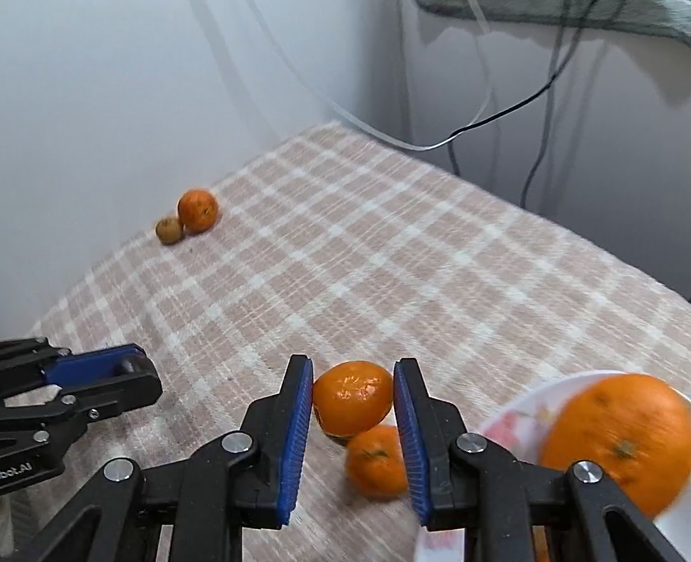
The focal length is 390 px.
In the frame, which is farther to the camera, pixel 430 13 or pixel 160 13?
pixel 430 13

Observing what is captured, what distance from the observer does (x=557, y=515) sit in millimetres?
63

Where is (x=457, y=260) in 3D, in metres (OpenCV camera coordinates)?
(0.081, -0.015, 0.278)

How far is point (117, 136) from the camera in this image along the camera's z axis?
0.308 meters

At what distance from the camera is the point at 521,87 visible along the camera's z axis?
38.2 centimetres

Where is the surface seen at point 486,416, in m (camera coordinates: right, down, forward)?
(0.079, 0.077, 0.202)

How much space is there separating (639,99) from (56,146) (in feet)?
1.831

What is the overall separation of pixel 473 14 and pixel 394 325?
1.191ft

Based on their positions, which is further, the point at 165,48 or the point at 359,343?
the point at 165,48

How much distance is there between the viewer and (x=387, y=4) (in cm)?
42.2

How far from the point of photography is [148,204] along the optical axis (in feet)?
1.202

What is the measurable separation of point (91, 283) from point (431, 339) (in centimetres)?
32.0

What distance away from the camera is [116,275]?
1.080 feet

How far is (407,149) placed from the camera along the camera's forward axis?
58.8cm

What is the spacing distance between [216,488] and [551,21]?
0.444m

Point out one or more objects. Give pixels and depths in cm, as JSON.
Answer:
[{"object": "big orange", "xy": [619, 450], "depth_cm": 11.1}, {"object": "small orange", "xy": [353, 399], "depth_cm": 11.8}]

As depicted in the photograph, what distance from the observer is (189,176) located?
384 millimetres
